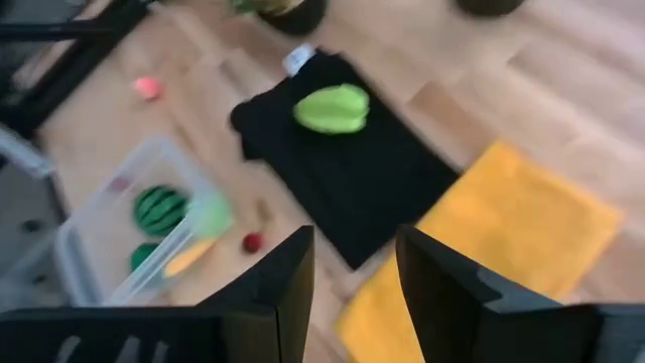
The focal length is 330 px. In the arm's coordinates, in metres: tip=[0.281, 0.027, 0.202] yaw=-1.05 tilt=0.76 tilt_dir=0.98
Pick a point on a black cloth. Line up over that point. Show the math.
Black cloth: at (366, 177)
Where the gripper would land: (432, 269)
Offset right in the image ≈ -0.054 m
Offset up in the image ≈ 0.089 m
Image right, in the arm's axes = (cos(yaw), sin(yaw)) = (cos(-1.05), sin(-1.05)) = (0.498, -0.867)
Image up, in the arm's axes = (-sin(yaw), cos(yaw)) = (0.867, 0.498)
Move = offset right × image right + offset up × image up = -0.054 × (0.498, -0.867) + 0.089 × (0.867, 0.498) = (0.050, 0.091) m
New position = tip + move = (0.281, 0.027) + (0.050, 0.091) = (0.331, 0.118) m
Distance to move = √(0.050² + 0.091²) = 0.104 m
Lined up before moving (within 0.02 m)? 0.104 ≥ 0.02, so no
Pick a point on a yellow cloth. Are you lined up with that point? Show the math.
Yellow cloth: at (514, 217)
Where the gripper would land: (432, 269)
Offset right in the image ≈ 0.072 m
Offset up in the image ≈ 0.042 m
Image right, in the arm's axes = (cos(yaw), sin(yaw)) = (cos(-1.05), sin(-1.05)) = (0.498, -0.867)
Image up, in the arm's axes = (-sin(yaw), cos(yaw)) = (0.867, 0.498)
Move = offset right × image right + offset up × image up = 0.072 × (0.498, -0.867) + 0.042 × (0.867, 0.498) = (0.072, -0.042) m
New position = tip + move = (0.281, 0.027) + (0.072, -0.042) = (0.353, -0.015) m
Distance to move = √(0.072² + (-0.042)²) = 0.083 m
Lined up (within 0.02 m)? 0.083 ≥ 0.02, so no
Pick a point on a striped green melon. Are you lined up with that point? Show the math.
Striped green melon: at (159, 203)
Where the gripper would land: (432, 269)
Offset right in the image ≈ -0.273 m
Offset up in the image ≈ 0.070 m
Image right, in the arm's axes = (cos(yaw), sin(yaw)) = (cos(-1.05), sin(-1.05)) = (0.498, -0.867)
Image up, in the arm's axes = (-sin(yaw), cos(yaw)) = (0.867, 0.498)
Move = offset right × image right + offset up × image up = -0.273 × (0.498, -0.867) + 0.070 × (0.867, 0.498) = (-0.075, 0.272) m
New position = tip + move = (0.281, 0.027) + (-0.075, 0.272) = (0.206, 0.299) m
Distance to move = √((-0.075)² + 0.272²) = 0.282 m
Lined up (within 0.02 m)? 0.282 ≥ 0.02, so no
